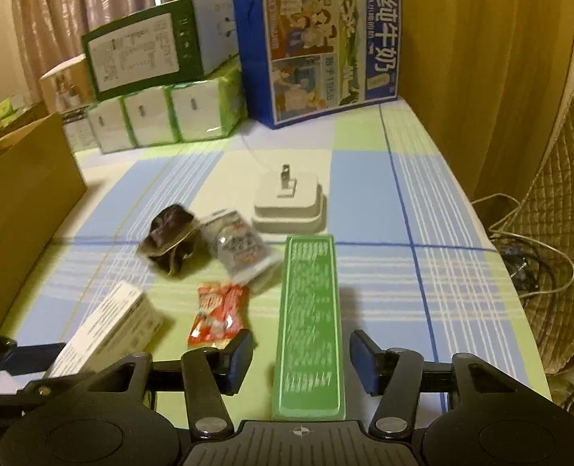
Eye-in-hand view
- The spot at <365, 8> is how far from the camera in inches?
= 15.5
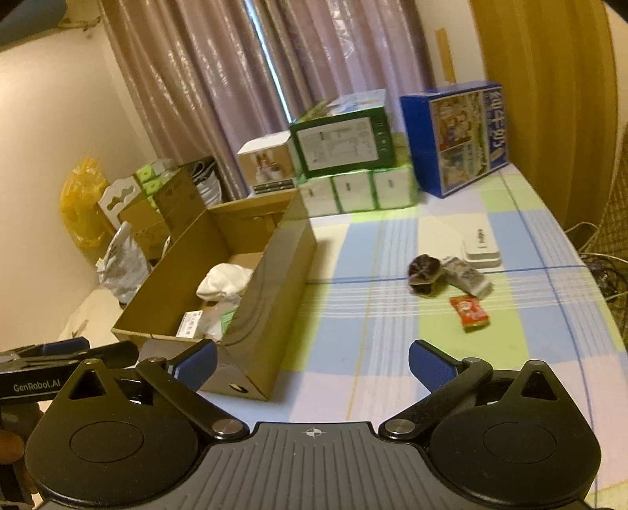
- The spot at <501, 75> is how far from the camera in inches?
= 20.3
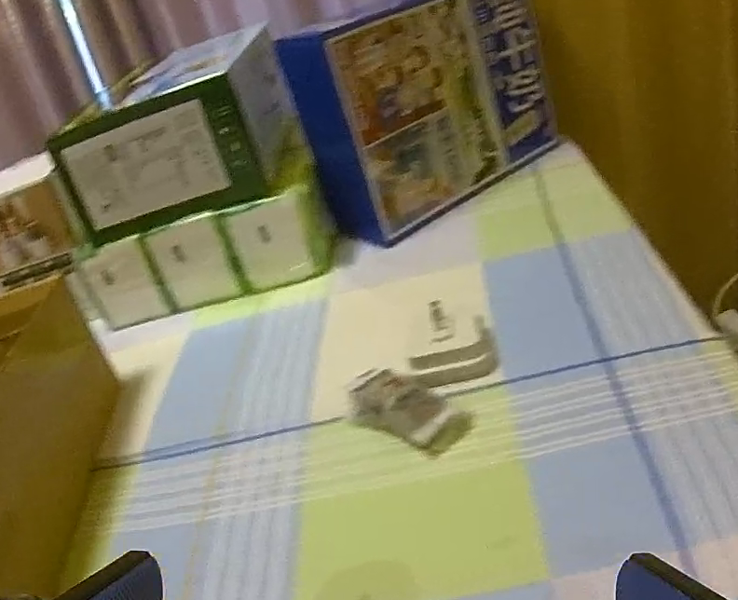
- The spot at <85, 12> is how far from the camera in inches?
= 57.8
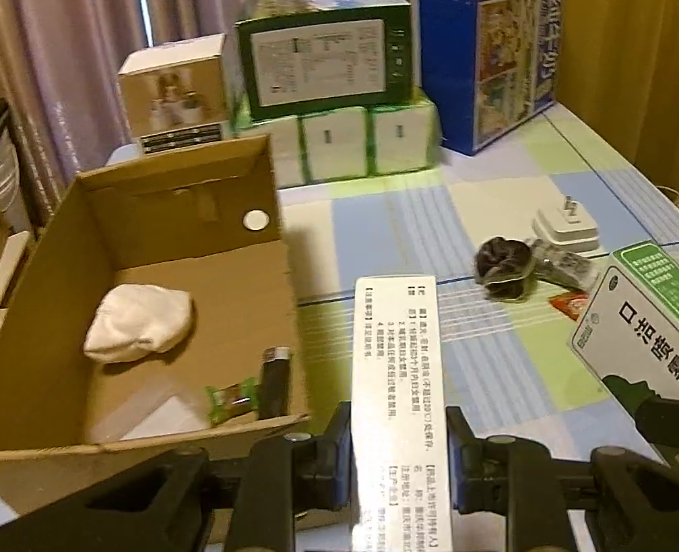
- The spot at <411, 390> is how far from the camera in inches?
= 5.2
